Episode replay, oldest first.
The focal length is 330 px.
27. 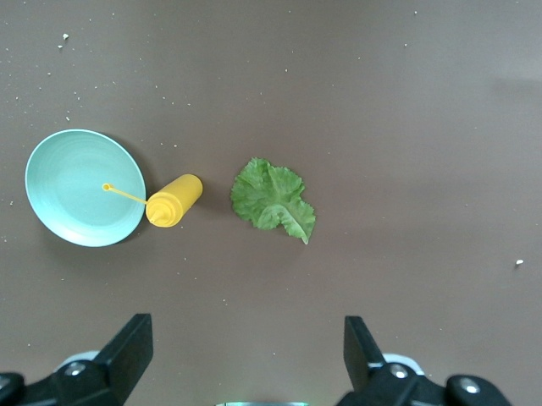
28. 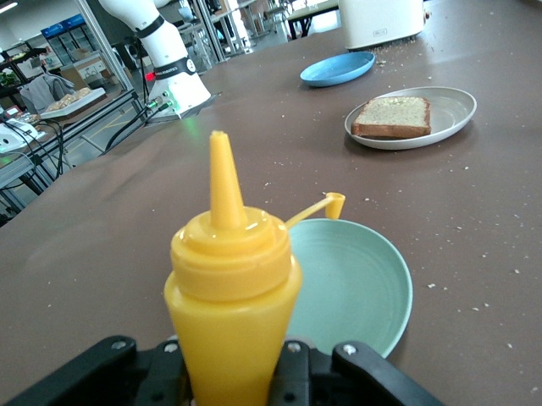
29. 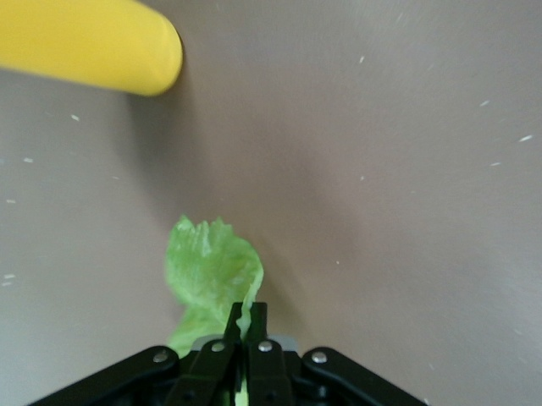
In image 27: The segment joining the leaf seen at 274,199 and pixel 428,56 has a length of 12.9 inches.
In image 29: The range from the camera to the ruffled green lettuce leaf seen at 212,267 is 7.3 inches.
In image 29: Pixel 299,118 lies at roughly 7.0 inches from the camera.
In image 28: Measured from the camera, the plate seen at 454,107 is 20.8 inches away.
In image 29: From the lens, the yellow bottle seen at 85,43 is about 5.3 inches away.
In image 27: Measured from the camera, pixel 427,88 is 20.2 inches away.
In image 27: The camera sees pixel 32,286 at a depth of 24.2 inches.
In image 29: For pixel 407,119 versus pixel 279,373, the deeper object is pixel 407,119.
